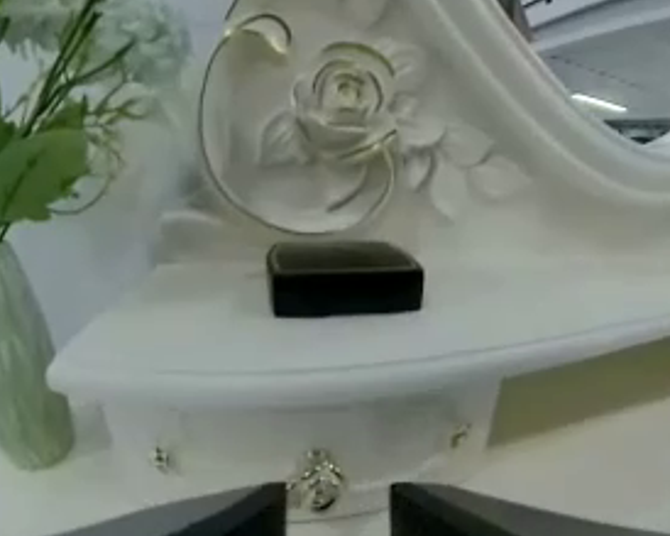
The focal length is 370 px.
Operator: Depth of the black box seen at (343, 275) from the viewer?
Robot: That's 14.8 centimetres.
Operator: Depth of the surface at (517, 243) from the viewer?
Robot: That's 25.6 centimetres.
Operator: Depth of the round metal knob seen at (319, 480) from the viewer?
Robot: That's 13.6 centimetres.
